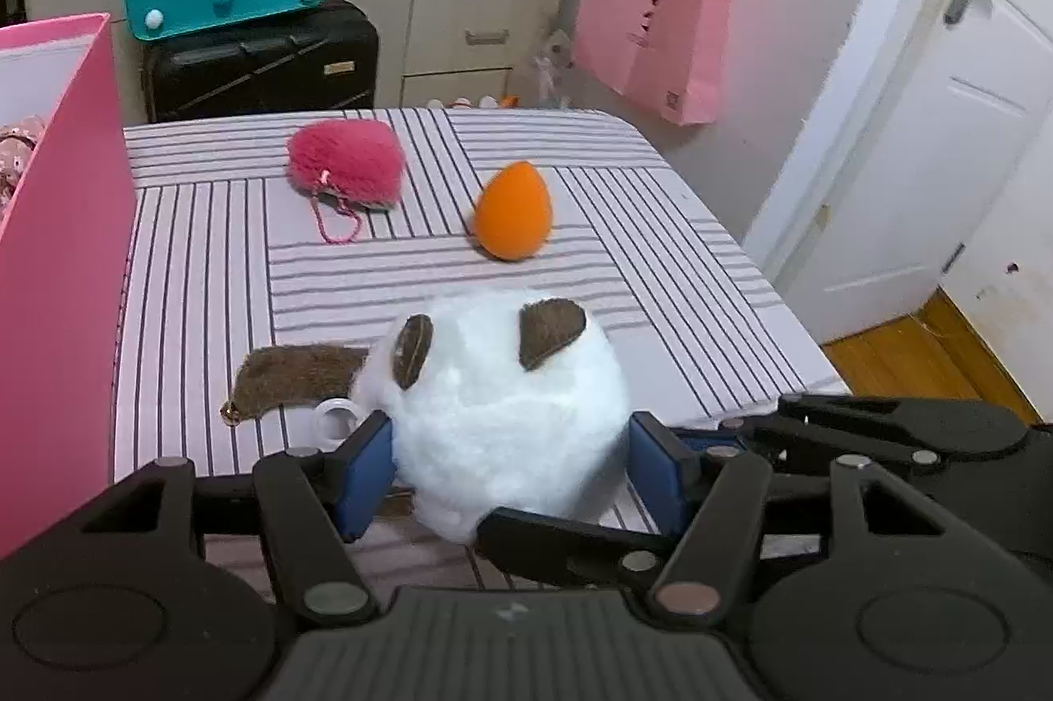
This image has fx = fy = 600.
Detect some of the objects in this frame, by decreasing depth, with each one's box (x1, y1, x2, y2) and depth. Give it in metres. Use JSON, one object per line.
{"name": "white cabinet", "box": [401, 70, 509, 107], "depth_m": 1.190}
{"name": "pink fluffy pouch", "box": [287, 119, 405, 244], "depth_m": 0.293}
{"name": "orange makeup sponge", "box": [473, 161, 553, 261], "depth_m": 0.291}

